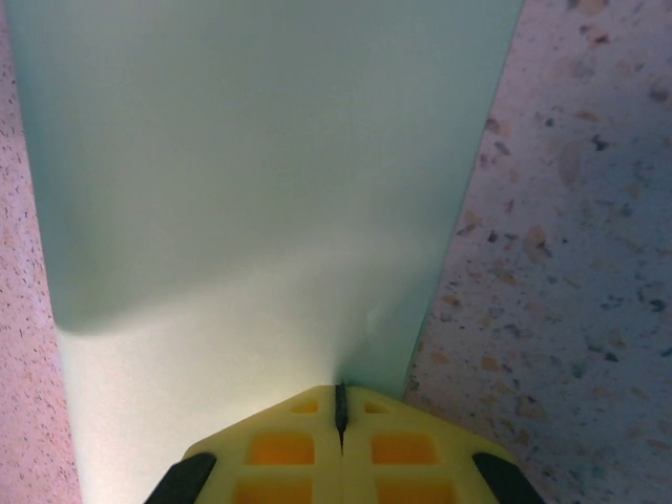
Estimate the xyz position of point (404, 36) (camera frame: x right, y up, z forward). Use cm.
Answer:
(1.1, 3.5, 6.5)

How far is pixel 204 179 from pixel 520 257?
71 mm

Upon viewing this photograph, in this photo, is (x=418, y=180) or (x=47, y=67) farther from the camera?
(x=47, y=67)

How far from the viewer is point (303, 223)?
0.277 feet

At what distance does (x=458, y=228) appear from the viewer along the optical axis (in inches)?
2.76

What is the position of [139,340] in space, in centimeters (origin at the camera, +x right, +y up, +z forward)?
(-6.5, -2.8, 13.4)

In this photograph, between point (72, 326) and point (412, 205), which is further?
point (72, 326)

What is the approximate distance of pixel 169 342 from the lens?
0.407 ft

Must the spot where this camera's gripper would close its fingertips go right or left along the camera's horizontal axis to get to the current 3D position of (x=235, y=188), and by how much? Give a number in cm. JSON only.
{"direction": "left", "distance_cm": 2.4}

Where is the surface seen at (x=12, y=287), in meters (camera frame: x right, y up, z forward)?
(-0.147, -0.014, 0.183)

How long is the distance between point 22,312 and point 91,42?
0.136m

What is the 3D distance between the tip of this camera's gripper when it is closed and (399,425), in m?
0.024

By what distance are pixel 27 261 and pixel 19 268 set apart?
11mm

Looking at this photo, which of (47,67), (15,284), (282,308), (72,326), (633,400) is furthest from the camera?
(15,284)

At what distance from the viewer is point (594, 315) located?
0.062 m

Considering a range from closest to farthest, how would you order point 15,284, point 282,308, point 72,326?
point 282,308 < point 72,326 < point 15,284

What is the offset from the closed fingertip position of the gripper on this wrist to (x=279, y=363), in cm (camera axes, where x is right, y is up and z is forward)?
(-1.5, 0.8, 0.7)

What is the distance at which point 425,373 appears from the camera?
81 mm

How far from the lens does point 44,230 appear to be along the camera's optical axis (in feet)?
0.494

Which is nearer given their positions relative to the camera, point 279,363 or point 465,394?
point 465,394

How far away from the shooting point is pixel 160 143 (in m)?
0.104

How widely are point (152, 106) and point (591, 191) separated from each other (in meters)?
0.098

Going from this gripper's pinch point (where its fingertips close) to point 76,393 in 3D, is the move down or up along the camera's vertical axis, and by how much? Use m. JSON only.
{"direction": "down", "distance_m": 0.024}

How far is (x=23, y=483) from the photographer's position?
25.6 cm

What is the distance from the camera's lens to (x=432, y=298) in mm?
76

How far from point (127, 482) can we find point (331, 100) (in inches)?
7.08

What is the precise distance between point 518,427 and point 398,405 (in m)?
0.022
